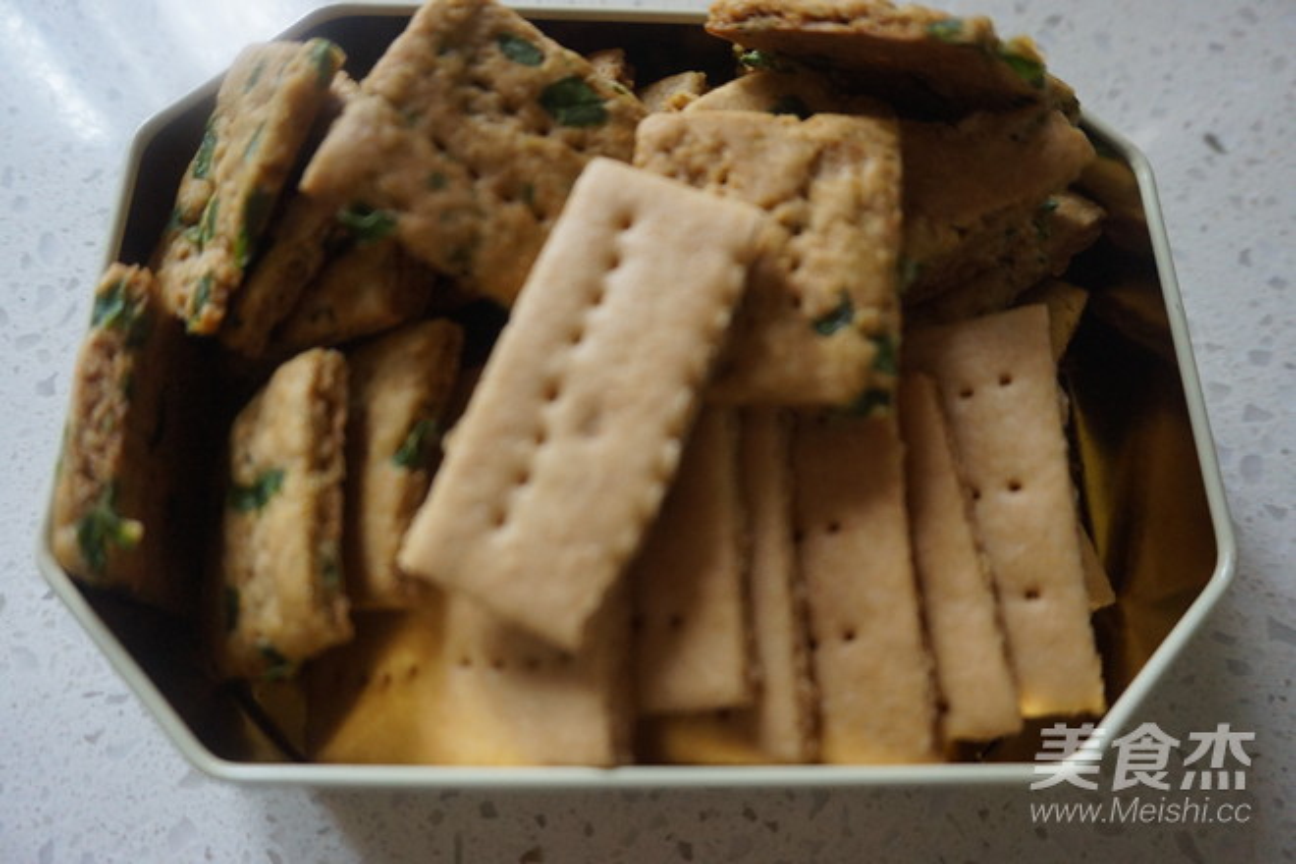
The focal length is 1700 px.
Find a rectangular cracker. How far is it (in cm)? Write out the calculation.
Position in the image: (584, 399)
Endpoints: (489, 607), (686, 187)
Span in pixels = √((686 − 489)² + (607 − 187)²) = 464 px
Physical span ≈ 6.6 cm
Depth = focal length × physical span ÷ span in pixels = 1700 × 6.6 ÷ 464 = 24.2 cm
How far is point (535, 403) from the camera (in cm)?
24.2
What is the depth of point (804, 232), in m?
0.26
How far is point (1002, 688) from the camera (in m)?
0.26
